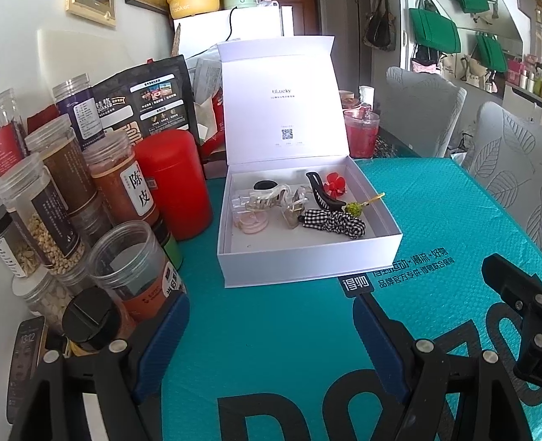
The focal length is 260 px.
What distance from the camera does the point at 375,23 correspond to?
5.277ft

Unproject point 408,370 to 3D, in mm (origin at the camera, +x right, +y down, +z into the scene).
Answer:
(44, 47, 61)

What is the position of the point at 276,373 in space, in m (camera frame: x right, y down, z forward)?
(0.006, 0.150, 0.217)

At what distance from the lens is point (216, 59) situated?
56.4 centimetres

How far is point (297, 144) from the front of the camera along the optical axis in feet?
1.43

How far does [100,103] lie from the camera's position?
1.014 ft

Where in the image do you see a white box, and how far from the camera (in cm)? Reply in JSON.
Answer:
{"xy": [311, 264], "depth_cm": 28.8}

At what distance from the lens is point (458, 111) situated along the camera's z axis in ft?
2.03

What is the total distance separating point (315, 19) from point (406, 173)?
3.83m

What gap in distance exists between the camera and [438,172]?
1.517 feet

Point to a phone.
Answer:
[22, 363]

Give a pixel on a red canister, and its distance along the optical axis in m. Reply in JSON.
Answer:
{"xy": [174, 185], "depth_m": 0.319}

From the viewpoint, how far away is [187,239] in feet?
1.24

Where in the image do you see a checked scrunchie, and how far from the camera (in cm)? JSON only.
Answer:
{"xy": [335, 222], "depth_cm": 35.0}

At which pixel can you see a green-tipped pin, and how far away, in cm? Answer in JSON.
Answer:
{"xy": [356, 207], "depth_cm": 36.5}

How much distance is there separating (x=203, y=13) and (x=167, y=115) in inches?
30.31

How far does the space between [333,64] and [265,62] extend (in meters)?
3.37

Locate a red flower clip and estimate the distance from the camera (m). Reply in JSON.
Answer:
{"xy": [334, 185], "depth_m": 0.415}

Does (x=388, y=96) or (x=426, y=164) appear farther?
(x=388, y=96)

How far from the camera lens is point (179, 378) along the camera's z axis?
0.703ft

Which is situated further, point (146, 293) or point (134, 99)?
point (134, 99)

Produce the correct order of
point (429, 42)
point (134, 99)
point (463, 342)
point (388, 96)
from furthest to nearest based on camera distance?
point (429, 42) → point (388, 96) → point (134, 99) → point (463, 342)

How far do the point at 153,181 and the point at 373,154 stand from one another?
50.5 centimetres
